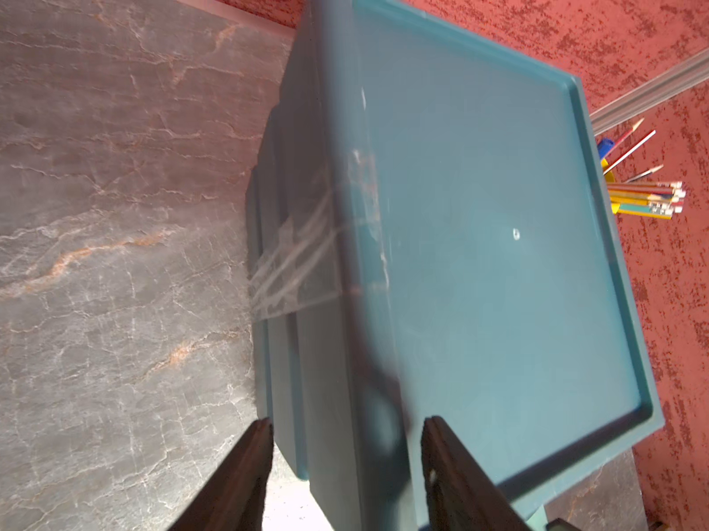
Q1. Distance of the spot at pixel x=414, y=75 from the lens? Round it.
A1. 0.13 m.

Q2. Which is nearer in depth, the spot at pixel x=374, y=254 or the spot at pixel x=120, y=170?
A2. The spot at pixel x=374, y=254.

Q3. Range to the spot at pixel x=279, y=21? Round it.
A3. 0.38 m.

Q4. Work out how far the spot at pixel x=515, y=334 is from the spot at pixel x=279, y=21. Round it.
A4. 0.44 m.

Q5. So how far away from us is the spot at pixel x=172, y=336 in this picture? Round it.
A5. 0.26 m.

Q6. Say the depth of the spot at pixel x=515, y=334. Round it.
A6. 0.13 m.

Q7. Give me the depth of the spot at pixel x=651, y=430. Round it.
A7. 0.16 m.

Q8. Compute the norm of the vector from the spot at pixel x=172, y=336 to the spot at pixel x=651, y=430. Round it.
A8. 0.34 m.

